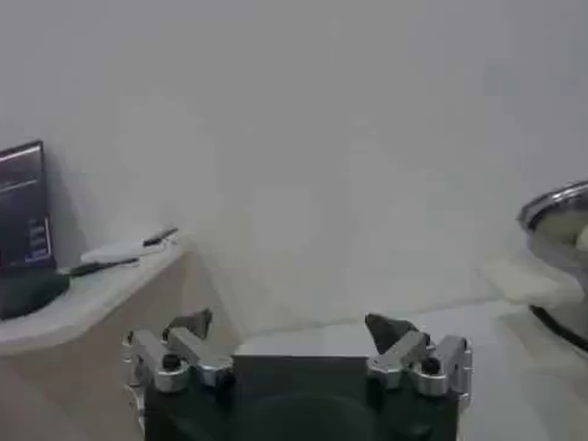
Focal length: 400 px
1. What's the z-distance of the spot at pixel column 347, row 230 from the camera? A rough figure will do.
69 cm.
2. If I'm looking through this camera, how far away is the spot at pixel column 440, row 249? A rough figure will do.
68 cm.
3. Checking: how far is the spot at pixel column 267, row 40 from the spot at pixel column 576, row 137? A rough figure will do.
51 cm.
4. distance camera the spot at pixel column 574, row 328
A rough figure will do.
29 cm.
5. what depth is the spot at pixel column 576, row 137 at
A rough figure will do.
62 cm.
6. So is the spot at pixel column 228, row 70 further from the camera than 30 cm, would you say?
Yes.
